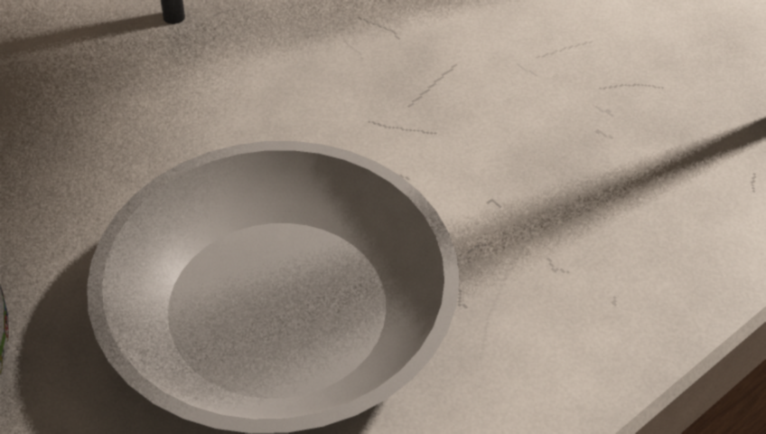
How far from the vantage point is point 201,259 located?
0.244 meters

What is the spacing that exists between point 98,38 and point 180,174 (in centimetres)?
7.3

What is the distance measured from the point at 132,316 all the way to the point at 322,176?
5.3 cm

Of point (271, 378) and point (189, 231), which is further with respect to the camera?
point (189, 231)

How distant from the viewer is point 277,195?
25.2 centimetres

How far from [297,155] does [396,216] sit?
0.088 ft

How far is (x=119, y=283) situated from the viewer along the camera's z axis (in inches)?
9.01

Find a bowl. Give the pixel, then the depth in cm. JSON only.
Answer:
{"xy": [273, 287], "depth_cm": 23.9}

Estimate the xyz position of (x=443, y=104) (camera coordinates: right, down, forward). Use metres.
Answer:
(0.015, -0.029, 0.284)

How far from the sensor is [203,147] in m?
0.272

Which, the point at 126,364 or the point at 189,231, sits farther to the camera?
the point at 189,231

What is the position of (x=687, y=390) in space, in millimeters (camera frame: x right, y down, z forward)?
(64, 36, 233)

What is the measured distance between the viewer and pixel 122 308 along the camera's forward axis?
0.226m

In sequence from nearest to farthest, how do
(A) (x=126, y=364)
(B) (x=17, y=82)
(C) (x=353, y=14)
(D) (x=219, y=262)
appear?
(A) (x=126, y=364)
(D) (x=219, y=262)
(B) (x=17, y=82)
(C) (x=353, y=14)

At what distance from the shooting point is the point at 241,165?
0.250m

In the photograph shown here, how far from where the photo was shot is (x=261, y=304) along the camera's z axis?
0.774 feet

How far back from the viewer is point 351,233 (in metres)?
0.248

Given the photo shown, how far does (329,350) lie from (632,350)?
64 millimetres
